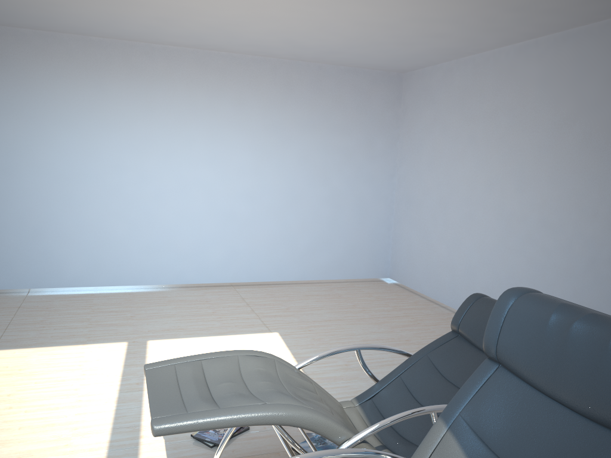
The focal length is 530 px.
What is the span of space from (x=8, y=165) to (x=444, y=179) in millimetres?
5013

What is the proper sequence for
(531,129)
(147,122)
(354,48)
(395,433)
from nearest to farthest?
(395,433)
(531,129)
(354,48)
(147,122)

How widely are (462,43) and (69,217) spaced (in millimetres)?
4744

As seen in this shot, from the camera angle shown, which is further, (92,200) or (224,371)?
(92,200)

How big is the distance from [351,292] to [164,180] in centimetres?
275

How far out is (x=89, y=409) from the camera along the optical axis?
136 inches

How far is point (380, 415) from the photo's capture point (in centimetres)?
279

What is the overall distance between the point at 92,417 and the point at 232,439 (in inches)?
36.7

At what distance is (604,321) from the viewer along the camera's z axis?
64.1 inches

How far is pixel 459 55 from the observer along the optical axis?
234 inches

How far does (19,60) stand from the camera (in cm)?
577

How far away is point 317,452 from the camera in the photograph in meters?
1.86

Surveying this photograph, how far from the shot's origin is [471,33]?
4964 mm

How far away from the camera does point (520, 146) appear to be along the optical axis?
5.21 meters

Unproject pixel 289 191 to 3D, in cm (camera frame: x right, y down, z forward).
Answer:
(-21, -49, 701)

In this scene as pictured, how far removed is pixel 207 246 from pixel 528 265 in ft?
12.4

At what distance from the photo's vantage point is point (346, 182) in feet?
23.8

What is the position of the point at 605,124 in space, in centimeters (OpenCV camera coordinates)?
(244, -85, 430)

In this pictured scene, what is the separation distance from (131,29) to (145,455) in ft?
14.1

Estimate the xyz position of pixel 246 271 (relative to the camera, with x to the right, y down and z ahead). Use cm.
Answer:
(-78, 56, 696)

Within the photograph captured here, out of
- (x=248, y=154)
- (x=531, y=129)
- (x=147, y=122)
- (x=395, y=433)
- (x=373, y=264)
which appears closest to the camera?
(x=395, y=433)

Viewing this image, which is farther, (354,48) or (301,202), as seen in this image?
(301,202)
